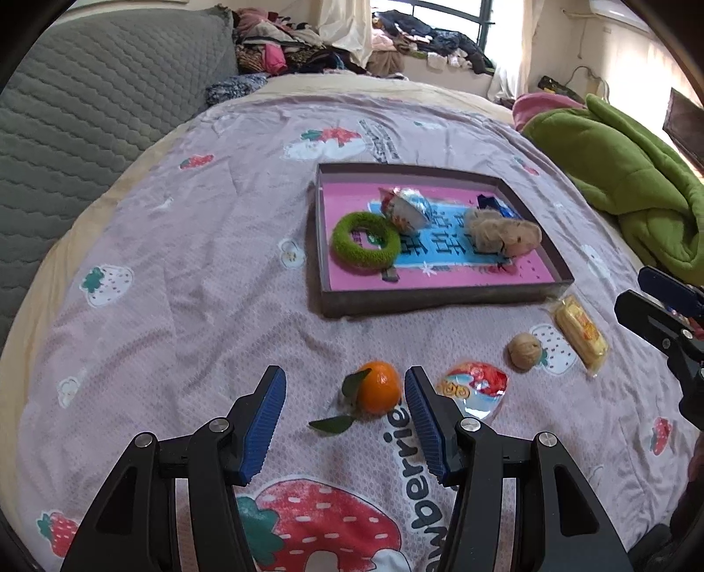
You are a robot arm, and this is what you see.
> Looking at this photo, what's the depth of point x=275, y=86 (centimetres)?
~91.6 centimetres.
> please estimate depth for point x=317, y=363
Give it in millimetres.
~207 millimetres.
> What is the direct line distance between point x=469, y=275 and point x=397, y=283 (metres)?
~0.084 metres.
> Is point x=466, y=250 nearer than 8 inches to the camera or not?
No.
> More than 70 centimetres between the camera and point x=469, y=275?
No.
